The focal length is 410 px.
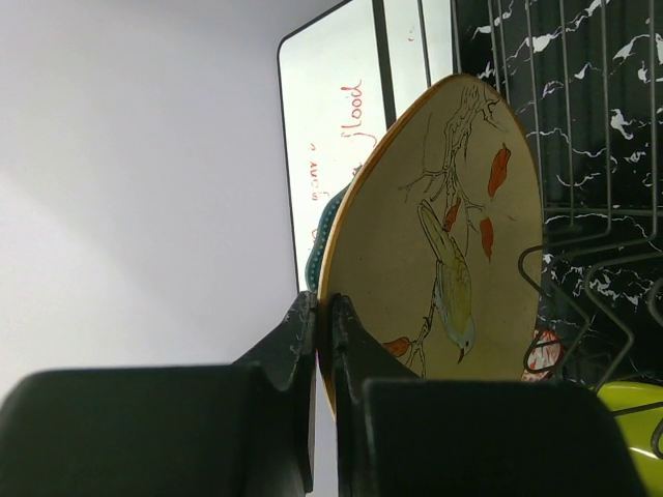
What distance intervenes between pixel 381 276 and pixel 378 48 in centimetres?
38.0

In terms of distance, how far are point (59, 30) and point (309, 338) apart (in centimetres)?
64.8

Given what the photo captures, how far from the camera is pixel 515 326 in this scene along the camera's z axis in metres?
0.227

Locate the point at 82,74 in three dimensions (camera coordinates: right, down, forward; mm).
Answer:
(-345, -245, 549)

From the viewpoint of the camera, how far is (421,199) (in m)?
0.171

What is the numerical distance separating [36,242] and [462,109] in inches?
24.09

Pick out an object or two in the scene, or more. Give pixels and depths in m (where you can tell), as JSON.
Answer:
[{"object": "painted bird", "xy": [445, 238], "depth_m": 0.184}, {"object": "dark wire-grid dish rack", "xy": [581, 114]}]

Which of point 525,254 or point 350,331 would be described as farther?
point 525,254

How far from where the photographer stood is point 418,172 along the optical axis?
167 millimetres

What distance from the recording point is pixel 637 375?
27.0cm

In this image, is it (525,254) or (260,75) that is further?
(260,75)

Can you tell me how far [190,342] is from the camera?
0.623 metres

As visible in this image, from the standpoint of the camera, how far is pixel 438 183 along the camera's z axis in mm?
177

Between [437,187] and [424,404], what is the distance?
5.93 inches

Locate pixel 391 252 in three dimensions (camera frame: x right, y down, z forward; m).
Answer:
(0.023, 0.000, 0.164)

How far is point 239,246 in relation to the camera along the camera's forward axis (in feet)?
2.044

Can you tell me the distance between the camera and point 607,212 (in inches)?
10.85

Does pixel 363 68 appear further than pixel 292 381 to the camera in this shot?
Yes
